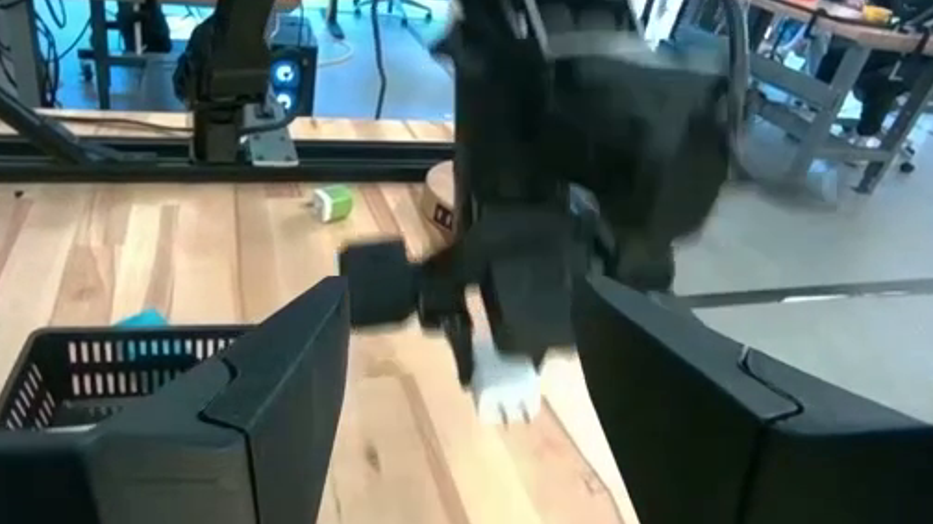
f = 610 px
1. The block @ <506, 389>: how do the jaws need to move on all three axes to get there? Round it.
4 cm right / 17 cm down / 19 cm forward
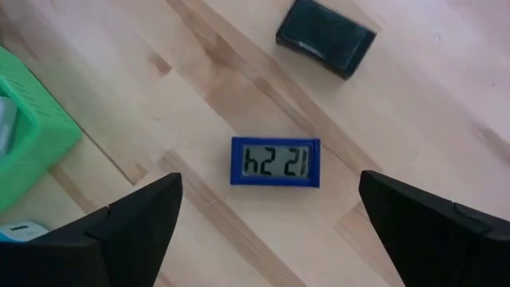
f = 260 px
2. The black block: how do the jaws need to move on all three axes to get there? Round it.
4 cm right / 6 cm up / 10 cm forward
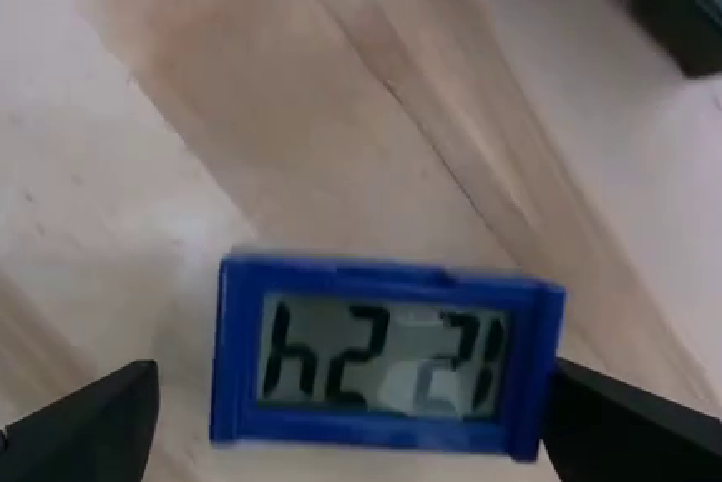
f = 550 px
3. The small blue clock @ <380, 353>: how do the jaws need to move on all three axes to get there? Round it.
0 cm right / 1 cm up / 1 cm back
